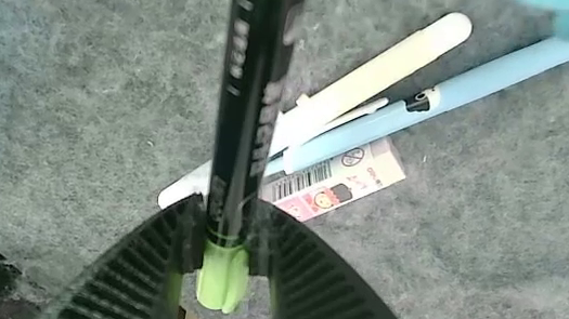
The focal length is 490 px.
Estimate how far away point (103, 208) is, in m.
0.232
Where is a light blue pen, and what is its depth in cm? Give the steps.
Location: (529, 61)
Endpoints: (423, 91), (434, 116)
Apparent size = √((434 − 423)² + (116 − 91)²) = 27 px
Real size ≈ 1.1 cm
Distance = focal length × real size ÷ apparent size = 490 × 1.1 ÷ 27 = 20.0 cm
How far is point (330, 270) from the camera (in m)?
0.103
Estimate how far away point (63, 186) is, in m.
0.227
